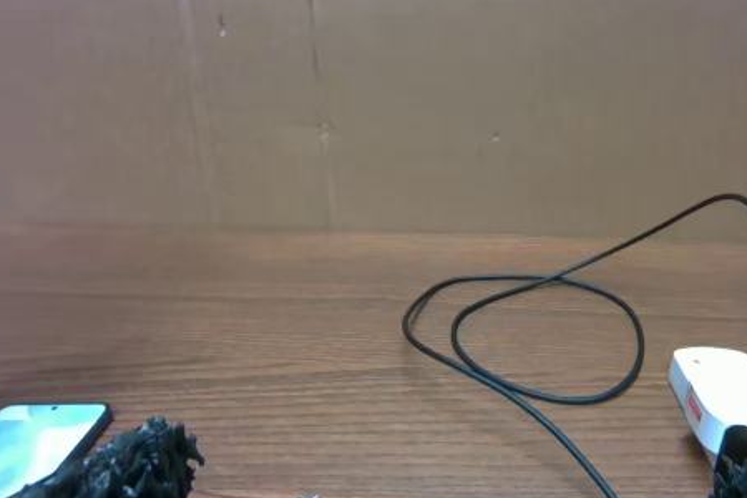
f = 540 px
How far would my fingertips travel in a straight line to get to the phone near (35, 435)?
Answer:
36.6 cm
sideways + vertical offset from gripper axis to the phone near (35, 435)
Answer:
left 26.6 cm, then down 17.2 cm
